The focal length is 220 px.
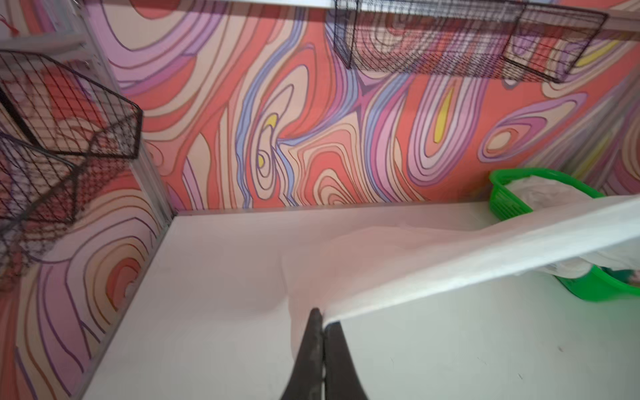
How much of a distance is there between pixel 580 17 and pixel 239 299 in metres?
0.86

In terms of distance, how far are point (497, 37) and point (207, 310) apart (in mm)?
804

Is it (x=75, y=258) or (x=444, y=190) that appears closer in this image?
(x=75, y=258)

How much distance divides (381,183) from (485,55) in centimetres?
36.8

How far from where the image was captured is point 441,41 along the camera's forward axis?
0.48m

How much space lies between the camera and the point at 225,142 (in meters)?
0.55

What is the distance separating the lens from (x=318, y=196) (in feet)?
2.22

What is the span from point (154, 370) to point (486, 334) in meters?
0.58

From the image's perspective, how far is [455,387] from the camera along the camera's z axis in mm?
354

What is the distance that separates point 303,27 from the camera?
438mm

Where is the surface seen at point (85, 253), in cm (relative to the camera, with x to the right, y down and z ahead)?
(-42.0, 9.5, 39.6)

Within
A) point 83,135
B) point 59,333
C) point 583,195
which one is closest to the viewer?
point 59,333

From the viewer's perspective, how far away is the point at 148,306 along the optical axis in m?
0.43

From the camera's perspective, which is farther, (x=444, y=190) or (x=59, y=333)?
(x=444, y=190)

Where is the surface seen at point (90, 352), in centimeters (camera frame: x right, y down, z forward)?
(-41.6, 26.1, 40.1)

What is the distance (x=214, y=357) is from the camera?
1.222ft

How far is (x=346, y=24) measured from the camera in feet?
1.43
